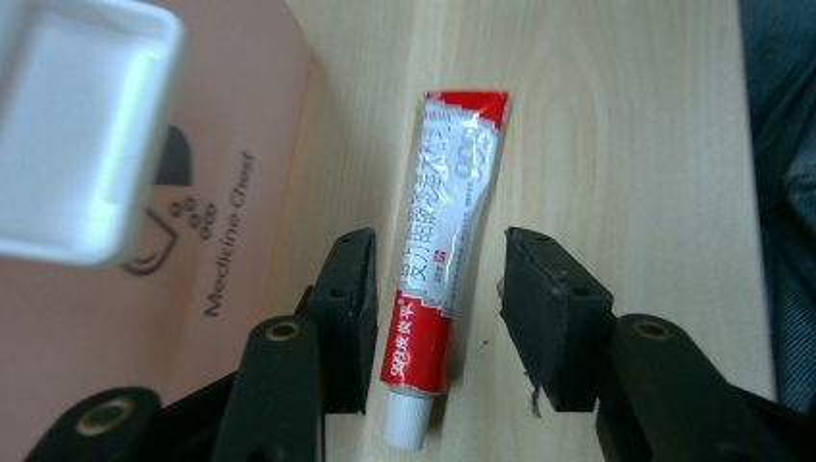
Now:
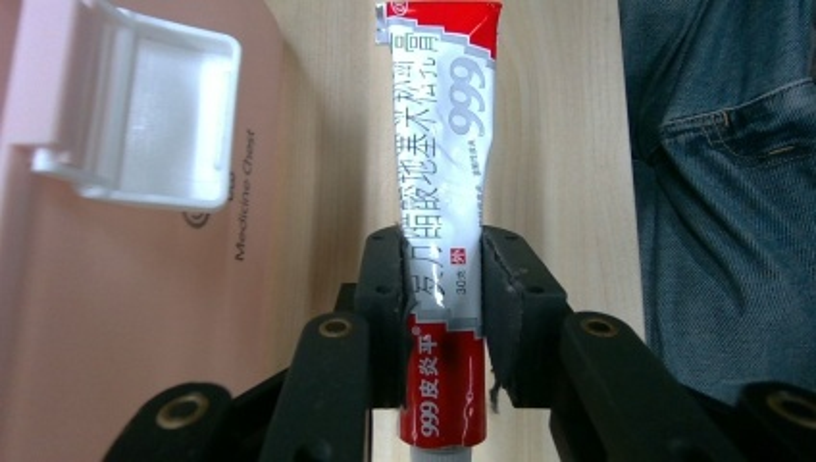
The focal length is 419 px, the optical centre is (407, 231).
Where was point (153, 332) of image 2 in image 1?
[29, 429]
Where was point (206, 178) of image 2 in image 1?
[98, 214]
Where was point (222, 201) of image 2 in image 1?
[114, 252]
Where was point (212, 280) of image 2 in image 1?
[162, 343]
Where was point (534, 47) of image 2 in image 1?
[616, 66]
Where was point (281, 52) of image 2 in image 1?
[308, 68]
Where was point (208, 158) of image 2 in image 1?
[108, 185]
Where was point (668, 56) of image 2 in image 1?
[794, 88]
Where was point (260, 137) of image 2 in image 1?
[264, 162]
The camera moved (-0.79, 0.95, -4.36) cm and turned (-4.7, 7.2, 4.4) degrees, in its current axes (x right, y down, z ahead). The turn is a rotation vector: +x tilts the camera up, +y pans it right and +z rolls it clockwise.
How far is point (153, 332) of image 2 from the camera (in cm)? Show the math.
In image 1: (29, 429)
Lens distortion: small
Corrected for the turn = (29, 429) rotated by (4.7, -7.2, -4.4) degrees = (-43, 443)
Parallax in x = -43 - 153 = -196 px
Pixels from centre = -43 - 407 = -450 px
Depth = (focal length * move right - pixels from centre * move ahead) / parallax = (419 * (-0.79) - (-450) * (-4.36)) / (-196) = (-331.01 - 1962) / (-196) = -2293.01 / (-196) = 11.7 cm
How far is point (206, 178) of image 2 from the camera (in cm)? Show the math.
In image 1: (98, 214)
Lens distortion: small
Corrected for the turn = (98, 214) rotated by (4.7, -7.2, -4.4) degrees = (4, 204)
Parallax in x = 4 - 206 = -202 px
Pixels from centre = 4 - 407 = -403 px
Depth = (focal length * move right - pixels from centre * move ahead) / parallax = (419 * (-0.79) - (-403) * (-4.36)) / (-202) = (-331.01 - 1757.08) / (-202) = -2088.09 / (-202) = 10.3 cm
